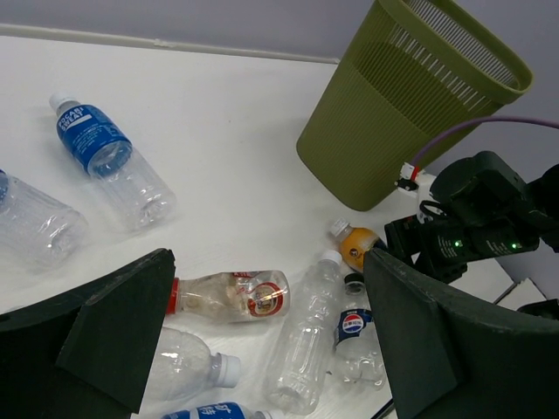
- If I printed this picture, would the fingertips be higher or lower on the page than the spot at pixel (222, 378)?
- In the picture, the fingertips appear higher than the spot at pixel (222, 378).
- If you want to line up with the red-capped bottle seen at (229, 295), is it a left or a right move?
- The red-capped bottle seen at (229, 295)? left.
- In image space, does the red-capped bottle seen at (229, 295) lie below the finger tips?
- Yes.
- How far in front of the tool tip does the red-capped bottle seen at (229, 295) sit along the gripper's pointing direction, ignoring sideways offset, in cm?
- Estimated 9.3cm.
